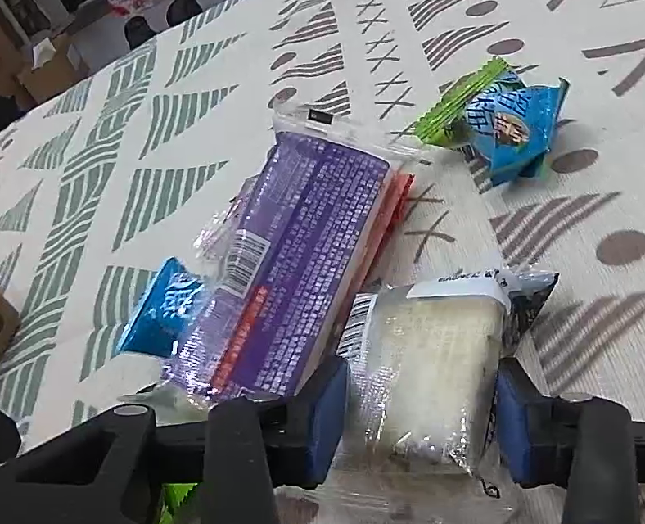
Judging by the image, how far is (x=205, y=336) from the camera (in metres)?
0.18

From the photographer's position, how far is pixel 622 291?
16.8 cm

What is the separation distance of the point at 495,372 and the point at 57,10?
140.58 inches

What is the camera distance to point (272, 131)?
326 mm

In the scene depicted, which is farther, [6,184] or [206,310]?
[6,184]

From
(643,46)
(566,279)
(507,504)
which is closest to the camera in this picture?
(507,504)

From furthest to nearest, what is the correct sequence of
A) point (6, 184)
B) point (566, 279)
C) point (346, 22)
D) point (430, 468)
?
point (6, 184) > point (346, 22) > point (566, 279) > point (430, 468)

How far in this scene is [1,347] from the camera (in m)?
0.32

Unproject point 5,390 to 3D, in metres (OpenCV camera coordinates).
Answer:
(-0.172, 0.070, 0.292)

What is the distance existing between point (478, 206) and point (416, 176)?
0.04m

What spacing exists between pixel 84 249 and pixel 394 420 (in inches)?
10.59

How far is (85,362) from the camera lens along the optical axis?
0.27 m

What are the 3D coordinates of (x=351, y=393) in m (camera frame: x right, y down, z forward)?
(0.006, 0.029, 0.135)

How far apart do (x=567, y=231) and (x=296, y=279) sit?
9.1 centimetres

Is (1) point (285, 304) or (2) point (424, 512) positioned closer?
(2) point (424, 512)

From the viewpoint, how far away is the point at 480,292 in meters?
0.14

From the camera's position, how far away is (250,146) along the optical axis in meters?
0.33

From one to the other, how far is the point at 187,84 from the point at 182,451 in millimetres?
378

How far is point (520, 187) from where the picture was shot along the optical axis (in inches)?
8.53

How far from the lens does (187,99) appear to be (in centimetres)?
41.0

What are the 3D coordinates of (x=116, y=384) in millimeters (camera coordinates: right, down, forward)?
(-90, 53, 251)

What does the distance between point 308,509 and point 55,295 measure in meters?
0.22

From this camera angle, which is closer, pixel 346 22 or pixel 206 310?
pixel 206 310
